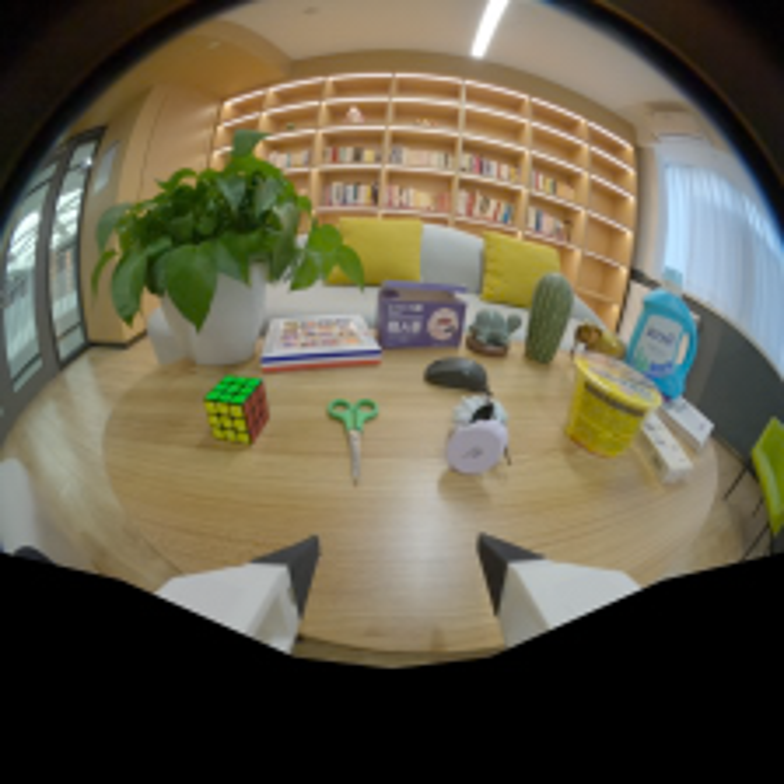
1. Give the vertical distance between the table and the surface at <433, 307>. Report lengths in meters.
0.078
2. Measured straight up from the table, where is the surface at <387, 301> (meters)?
0.089
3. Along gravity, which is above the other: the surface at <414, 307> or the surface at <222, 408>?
surface at <414, 307>
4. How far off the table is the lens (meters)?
0.219
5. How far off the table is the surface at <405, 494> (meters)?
0.000
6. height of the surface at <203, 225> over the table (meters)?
0.236
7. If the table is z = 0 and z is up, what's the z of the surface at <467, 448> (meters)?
0.034
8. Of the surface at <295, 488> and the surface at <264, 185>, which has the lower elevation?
surface at <295, 488>
